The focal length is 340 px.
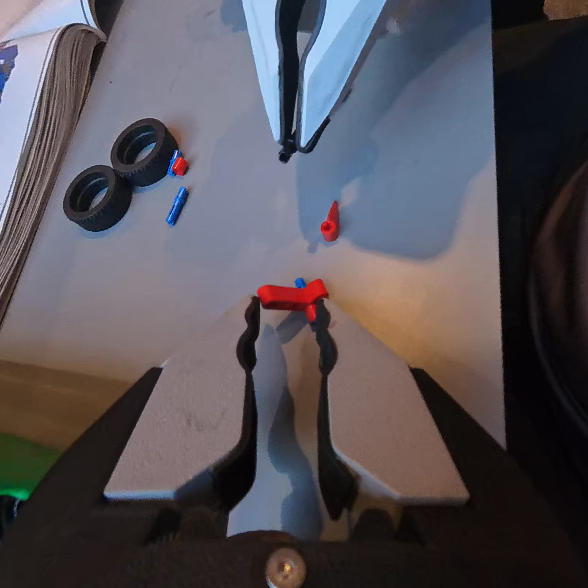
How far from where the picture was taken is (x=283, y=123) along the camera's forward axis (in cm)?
14.3

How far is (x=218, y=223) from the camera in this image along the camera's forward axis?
202 mm

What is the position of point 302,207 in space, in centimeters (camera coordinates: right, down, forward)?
(0.4, -4.5, 18.9)

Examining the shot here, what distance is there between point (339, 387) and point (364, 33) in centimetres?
11.6

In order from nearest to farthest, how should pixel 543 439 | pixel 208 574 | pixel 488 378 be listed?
pixel 208 574 → pixel 488 378 → pixel 543 439

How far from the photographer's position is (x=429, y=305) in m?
0.149

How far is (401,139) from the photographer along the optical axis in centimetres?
18.6

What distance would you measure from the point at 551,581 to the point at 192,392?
77mm

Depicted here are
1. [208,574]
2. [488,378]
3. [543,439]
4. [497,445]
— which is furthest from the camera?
[543,439]

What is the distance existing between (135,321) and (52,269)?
0.286ft

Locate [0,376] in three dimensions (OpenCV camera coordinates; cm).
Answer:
(-18.6, 5.4, 20.7)

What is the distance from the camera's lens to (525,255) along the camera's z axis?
261 millimetres

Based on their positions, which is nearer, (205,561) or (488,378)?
(205,561)

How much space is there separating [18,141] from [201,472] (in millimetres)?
298

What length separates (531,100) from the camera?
272 millimetres

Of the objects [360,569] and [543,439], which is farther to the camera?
[543,439]

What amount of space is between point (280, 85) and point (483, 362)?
0.131m

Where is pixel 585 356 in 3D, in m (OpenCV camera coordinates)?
(0.150, 0.034, 0.175)

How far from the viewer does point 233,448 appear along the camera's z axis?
6.8 cm

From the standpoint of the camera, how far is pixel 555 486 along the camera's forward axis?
0.652 ft

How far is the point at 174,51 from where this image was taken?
0.278 m

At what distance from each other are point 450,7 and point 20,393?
332mm
